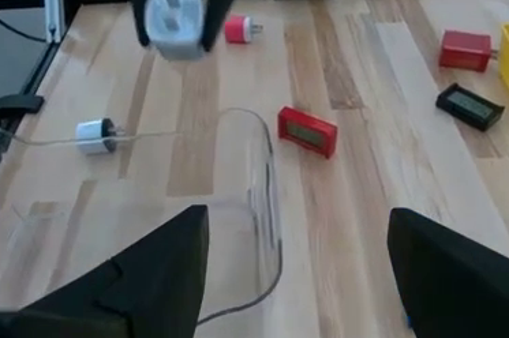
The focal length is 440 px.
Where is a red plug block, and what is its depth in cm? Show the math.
Pixel: (466, 53)
Endpoints: (463, 69), (468, 33)
Size in pixels = sqrt((468 - 463)^2 + (69 - 33)^2) = 36 px
Actual size ≈ 4.7 cm
Distance = focal length * actual size / size in pixels = 440 * 4.7 / 36 = 57.4 cm
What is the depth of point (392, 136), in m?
0.476
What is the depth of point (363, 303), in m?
0.349
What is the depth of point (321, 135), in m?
0.445
